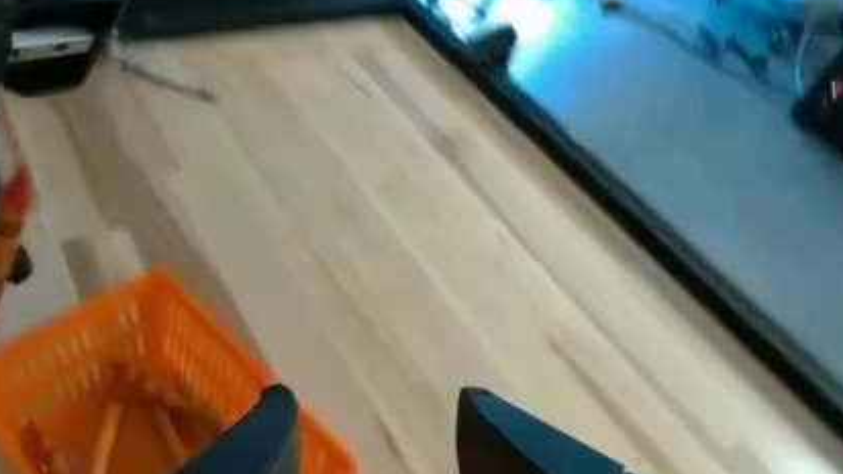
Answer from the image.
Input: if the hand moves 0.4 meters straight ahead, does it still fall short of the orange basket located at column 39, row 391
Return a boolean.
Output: False
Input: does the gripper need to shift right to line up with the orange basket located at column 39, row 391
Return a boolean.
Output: False
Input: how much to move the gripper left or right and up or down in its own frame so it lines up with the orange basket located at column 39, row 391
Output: 0.154 meters to the left and 0.101 meters down
